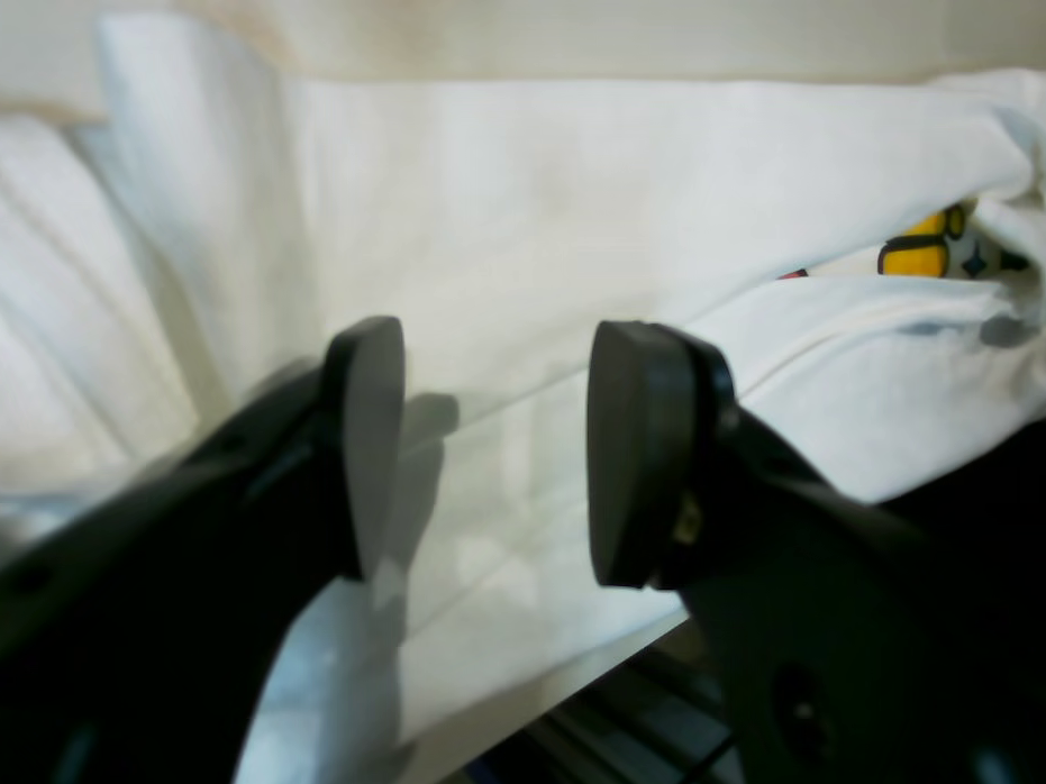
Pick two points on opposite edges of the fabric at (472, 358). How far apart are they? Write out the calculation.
Physical span ≈ 18.8 cm
Edge pixels: (449, 717), (491, 82)
Span in the image = √((491 − 449)² + (717 − 82)²) = 636 px
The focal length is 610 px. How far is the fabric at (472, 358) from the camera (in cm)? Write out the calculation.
Depth = focal length × physical span / span in the image = 610 × 18.8 / 636 = 18.0 cm
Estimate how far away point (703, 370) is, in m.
0.091
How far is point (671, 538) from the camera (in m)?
0.094
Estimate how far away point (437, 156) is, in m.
0.165
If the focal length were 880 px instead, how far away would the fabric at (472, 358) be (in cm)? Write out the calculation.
Depth = focal length × physical span / span in the image = 880 × 18.8 / 636 = 26.0 cm
